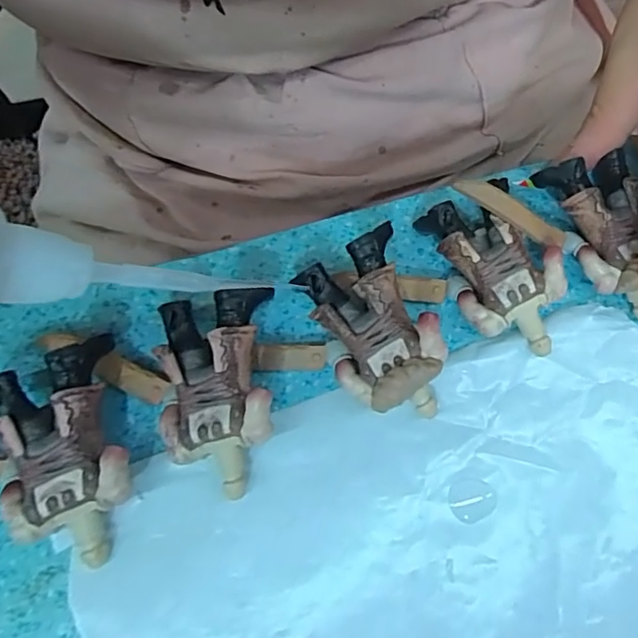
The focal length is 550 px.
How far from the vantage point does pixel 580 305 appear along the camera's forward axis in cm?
18.1

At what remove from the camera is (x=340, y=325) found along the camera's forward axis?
173 millimetres

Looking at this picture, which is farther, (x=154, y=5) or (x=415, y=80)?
(x=415, y=80)

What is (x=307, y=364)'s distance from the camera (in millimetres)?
190

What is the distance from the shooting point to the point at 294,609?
17.6 cm

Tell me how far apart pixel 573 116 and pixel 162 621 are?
33.4cm

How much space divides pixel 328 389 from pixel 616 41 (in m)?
0.156

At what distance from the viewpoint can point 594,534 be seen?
0.555 ft

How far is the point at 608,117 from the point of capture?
0.170 m

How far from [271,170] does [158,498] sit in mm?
180

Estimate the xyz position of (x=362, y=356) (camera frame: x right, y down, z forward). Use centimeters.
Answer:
(1.5, 1.0, 17.5)

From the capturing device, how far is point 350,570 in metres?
0.177

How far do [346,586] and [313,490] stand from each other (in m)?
0.028

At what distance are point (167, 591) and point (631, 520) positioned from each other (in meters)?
0.138

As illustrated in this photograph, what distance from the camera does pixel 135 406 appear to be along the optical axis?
0.645ft

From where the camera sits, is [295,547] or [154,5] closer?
[295,547]

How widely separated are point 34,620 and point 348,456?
0.310 ft

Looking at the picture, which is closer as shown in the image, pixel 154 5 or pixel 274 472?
pixel 274 472

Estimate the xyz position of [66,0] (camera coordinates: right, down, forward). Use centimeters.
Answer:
(-10.9, -14.1, 24.3)

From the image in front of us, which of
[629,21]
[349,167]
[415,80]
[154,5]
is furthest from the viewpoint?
[349,167]

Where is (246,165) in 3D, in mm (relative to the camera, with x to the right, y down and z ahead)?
(-38, -88, 307)

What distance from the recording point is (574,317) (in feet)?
0.588

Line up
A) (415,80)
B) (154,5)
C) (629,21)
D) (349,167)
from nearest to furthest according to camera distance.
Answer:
1. (629,21)
2. (154,5)
3. (415,80)
4. (349,167)
